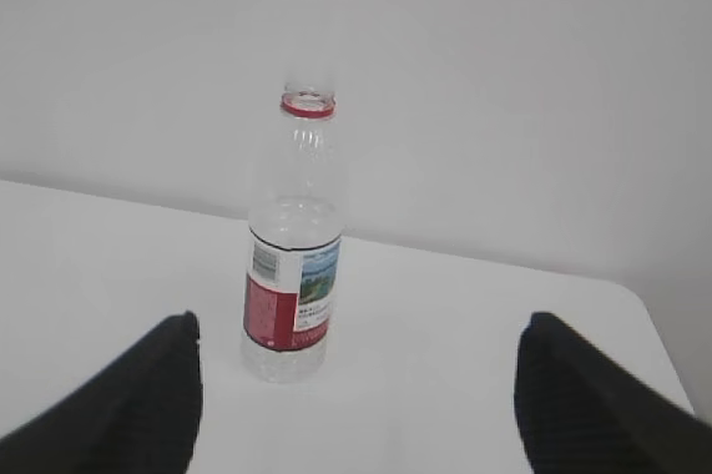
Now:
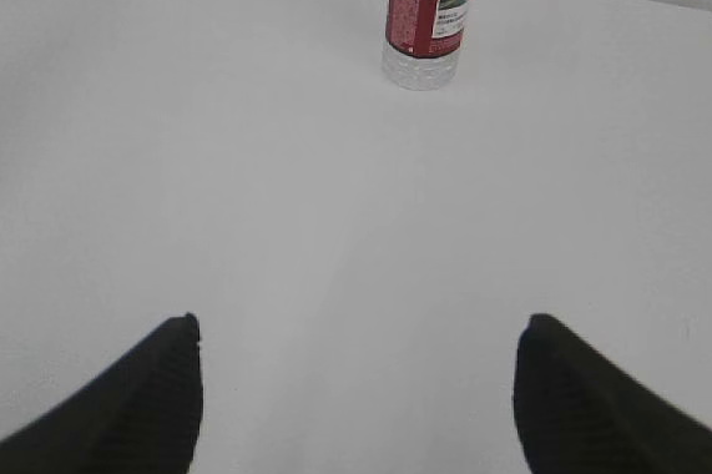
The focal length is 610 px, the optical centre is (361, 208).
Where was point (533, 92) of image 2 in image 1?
[409, 377]
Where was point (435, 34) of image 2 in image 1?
[297, 327]
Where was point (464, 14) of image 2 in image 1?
[328, 305]
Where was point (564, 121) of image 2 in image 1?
[445, 412]
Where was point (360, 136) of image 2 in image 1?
[213, 454]
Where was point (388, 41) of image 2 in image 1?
[246, 333]
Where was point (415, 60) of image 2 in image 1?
[278, 353]
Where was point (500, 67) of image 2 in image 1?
[373, 347]
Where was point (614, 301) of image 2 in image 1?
out of view
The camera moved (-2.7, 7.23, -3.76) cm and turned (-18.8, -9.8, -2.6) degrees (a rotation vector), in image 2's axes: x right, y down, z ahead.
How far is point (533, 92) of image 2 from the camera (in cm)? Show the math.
Match in image 1: (409, 377)
Lens distortion: small
Corrected for the turn = (409, 377) rotated by (18.8, 9.8, 2.6) degrees = (510, 178)
Disparity in y = 178 - 92 = 86 px
Pixels from centre = 178 - 208 = -30 px
Depth = (focal length * move down - pixels from centre * move ahead) / disparity = (610 * 7.23 - (-30) * (-3.76)) / 86 = (4410.3 - 112.8) / 86 = 4297.5 / 86 = 50.0 cm
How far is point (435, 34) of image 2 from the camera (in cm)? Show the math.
Match in image 1: (297, 327)
Lens distortion: small
Corrected for the turn = (297, 327) rotated by (18.8, 9.8, 2.6) degrees = (402, 124)
Disparity in y = 124 - 34 = 90 px
Pixels from centre = 124 - 208 = -84 px
Depth = (focal length * move down - pixels from centre * move ahead) / disparity = (610 * 7.23 - (-84) * (-3.76)) / 90 = (4410.3 - 315.84) / 90 = 4094.46 / 90 = 45.5 cm
